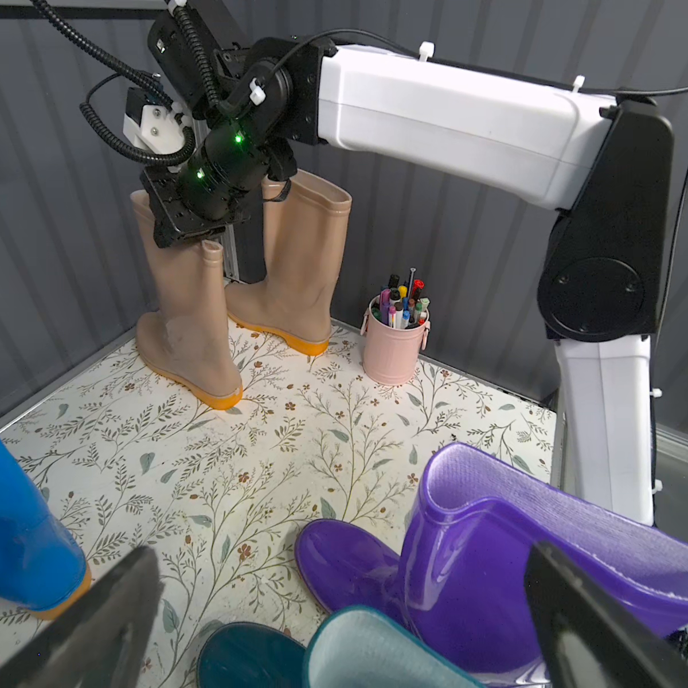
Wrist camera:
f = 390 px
### If I wanted my jaws lined up with the beige boot at [188, 320], how far would I slide sideways?
a. 7.5 inches left
b. 7.5 inches right
a

### What's the range from the camera to the beige boot at [188, 320]?
a. 19.1 inches
b. 9.4 inches
c. 4.6 inches
a

